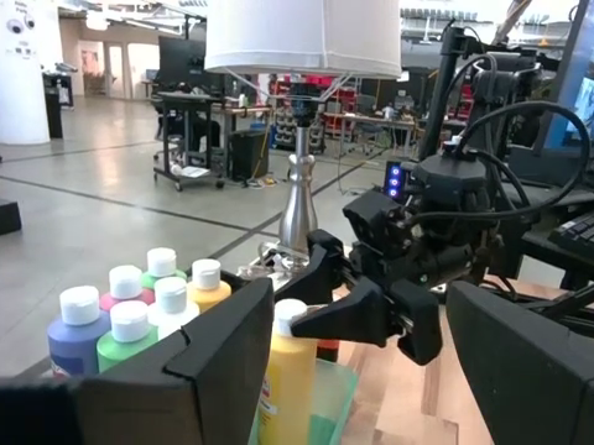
Select the object farther from the gripper's fingertips: the yellow bottle at (287, 388) or the white cap at (78, 297). Answer: white cap
Quick one: down or up in the image to get the gripper lined up with the blue bottle at (76, 331)? Answer: down
With the blue bottle at (76, 331) fixed, is moving the gripper to the right what it would take to align them? Answer: No
